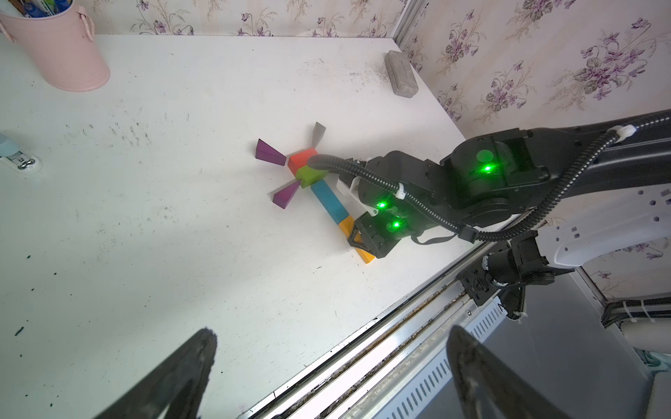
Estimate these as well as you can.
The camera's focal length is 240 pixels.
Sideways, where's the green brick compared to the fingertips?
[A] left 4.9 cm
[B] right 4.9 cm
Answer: A
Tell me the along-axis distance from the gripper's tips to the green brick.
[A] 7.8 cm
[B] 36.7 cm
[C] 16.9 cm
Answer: B
